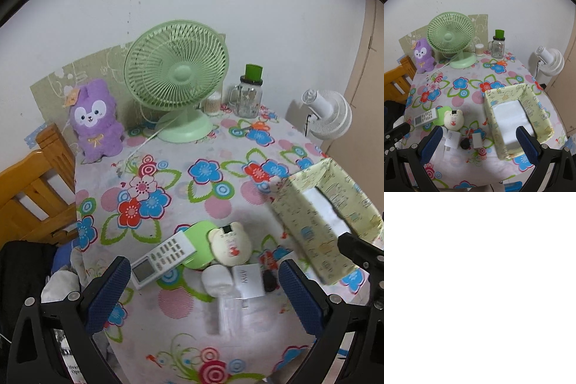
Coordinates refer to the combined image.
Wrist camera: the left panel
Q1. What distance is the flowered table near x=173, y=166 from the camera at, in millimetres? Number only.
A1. 440

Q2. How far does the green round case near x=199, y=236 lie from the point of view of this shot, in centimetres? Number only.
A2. 31.9

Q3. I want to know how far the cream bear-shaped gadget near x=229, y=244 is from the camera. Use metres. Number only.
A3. 0.299

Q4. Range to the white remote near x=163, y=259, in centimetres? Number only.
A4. 27.8

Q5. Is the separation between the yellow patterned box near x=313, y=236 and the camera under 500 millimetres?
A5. Yes.

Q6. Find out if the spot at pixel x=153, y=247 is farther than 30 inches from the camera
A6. No.

